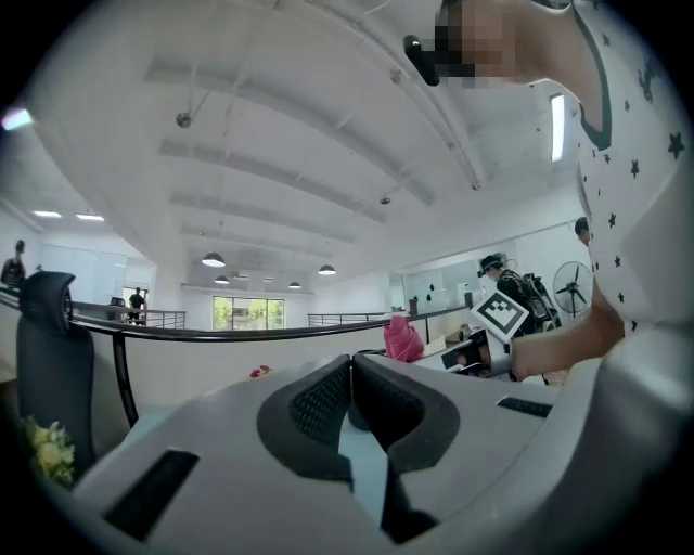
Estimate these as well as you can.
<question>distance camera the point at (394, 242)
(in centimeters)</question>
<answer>439</answer>
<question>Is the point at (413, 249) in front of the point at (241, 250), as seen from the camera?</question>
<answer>yes</answer>
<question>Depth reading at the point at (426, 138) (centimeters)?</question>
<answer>197</answer>
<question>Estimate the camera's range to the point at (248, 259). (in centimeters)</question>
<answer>545</answer>
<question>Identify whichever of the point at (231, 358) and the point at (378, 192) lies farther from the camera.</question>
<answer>point at (378, 192)</answer>
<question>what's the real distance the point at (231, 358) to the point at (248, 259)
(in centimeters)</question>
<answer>601</answer>
